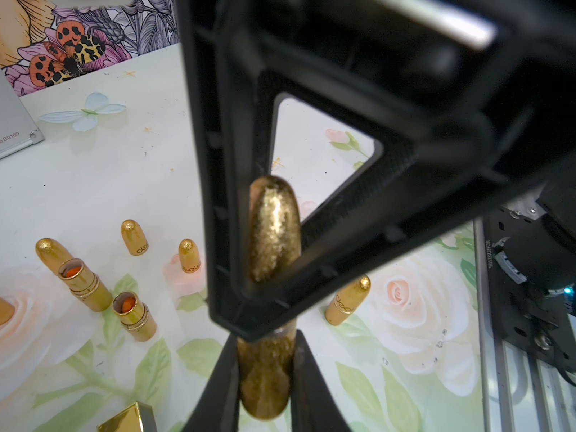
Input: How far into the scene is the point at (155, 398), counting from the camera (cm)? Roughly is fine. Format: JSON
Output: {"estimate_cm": 18}
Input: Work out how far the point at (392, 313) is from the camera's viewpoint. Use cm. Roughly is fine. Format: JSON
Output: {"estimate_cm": 26}
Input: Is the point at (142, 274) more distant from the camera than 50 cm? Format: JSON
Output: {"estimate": false}
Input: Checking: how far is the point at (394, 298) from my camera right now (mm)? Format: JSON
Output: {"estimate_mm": 274}
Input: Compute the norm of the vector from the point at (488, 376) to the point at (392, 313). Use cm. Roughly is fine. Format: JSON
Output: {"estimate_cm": 9}
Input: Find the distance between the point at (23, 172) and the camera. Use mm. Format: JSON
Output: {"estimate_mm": 280}
